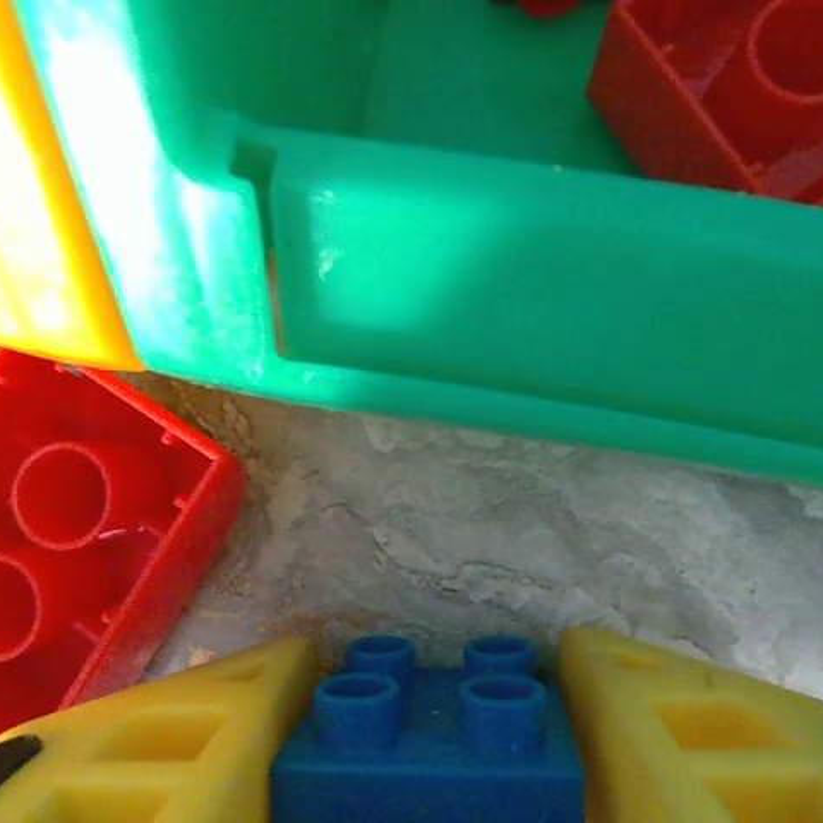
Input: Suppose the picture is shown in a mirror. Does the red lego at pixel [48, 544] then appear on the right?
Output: yes
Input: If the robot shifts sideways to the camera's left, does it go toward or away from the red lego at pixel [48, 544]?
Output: toward
